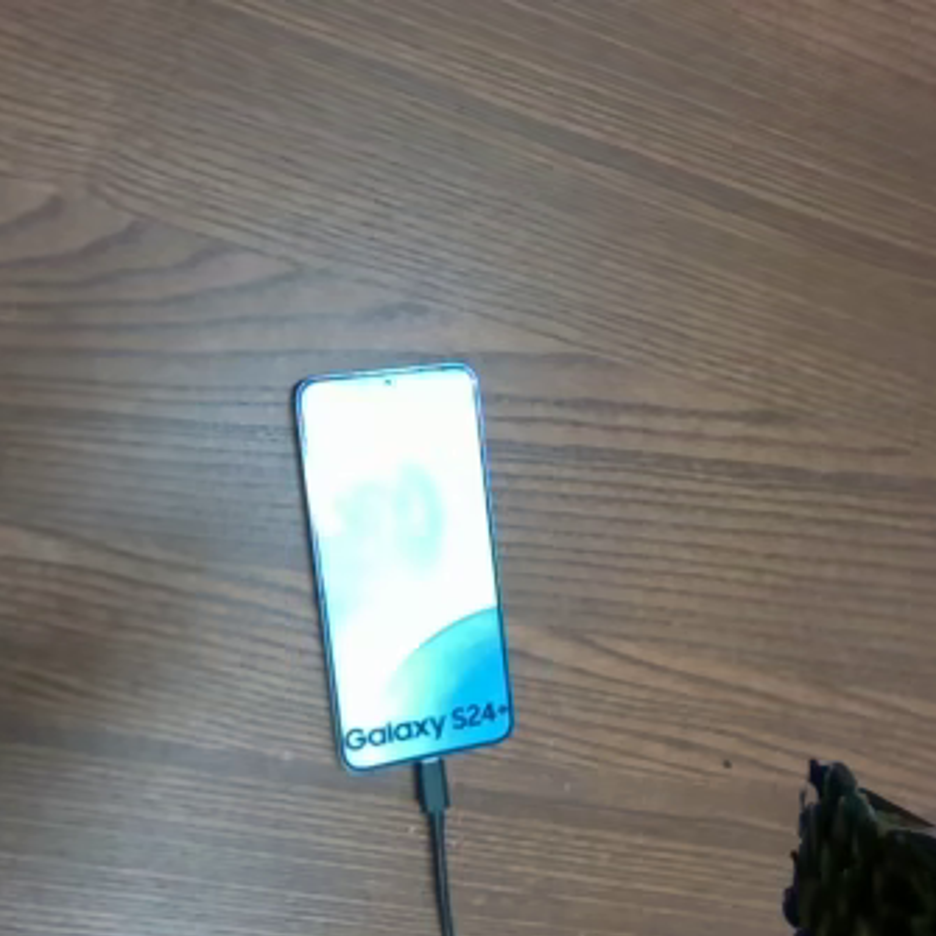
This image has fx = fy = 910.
How far away from the fingertips is the phone located at <389, 420>? [centimetres]

27.3 cm

